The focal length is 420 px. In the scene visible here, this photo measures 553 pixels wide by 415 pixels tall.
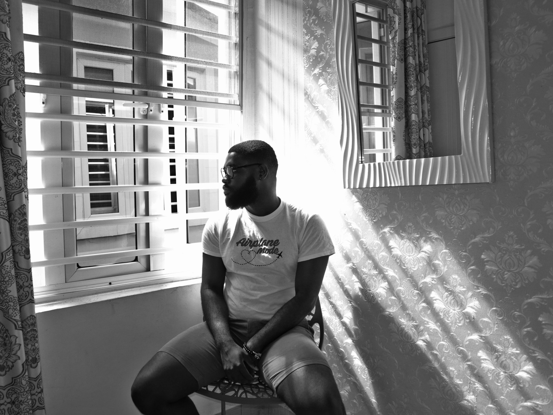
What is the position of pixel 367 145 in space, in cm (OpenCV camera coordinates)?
(39, -27, 181)

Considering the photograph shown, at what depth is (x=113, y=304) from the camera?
77.1 inches

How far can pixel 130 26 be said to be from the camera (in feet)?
6.97

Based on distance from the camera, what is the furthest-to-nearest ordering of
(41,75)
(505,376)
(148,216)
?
1. (148,216)
2. (41,75)
3. (505,376)

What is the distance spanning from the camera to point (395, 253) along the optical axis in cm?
175

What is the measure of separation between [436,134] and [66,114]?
5.36 feet

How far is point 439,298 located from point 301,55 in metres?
1.36

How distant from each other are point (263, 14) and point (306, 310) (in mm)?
1698

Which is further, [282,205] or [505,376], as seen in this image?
[282,205]

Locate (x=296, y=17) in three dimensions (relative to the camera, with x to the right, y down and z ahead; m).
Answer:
(0.10, -1.00, 2.20)

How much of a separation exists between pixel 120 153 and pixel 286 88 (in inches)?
36.6

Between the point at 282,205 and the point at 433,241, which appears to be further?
the point at 282,205

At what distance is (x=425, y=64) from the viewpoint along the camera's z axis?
60.6 inches

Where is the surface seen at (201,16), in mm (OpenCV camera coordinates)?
(-427, -1093, 2398)

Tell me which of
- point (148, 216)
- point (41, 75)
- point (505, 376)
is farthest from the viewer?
point (148, 216)

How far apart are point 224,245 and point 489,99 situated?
1.21 meters

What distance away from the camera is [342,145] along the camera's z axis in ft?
6.30

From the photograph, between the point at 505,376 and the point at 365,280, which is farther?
the point at 365,280

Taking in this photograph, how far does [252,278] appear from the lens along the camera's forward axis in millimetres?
1828

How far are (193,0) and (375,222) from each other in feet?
5.01

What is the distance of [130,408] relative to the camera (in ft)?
6.58

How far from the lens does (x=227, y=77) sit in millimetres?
2462

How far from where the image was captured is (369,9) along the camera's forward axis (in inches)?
69.3
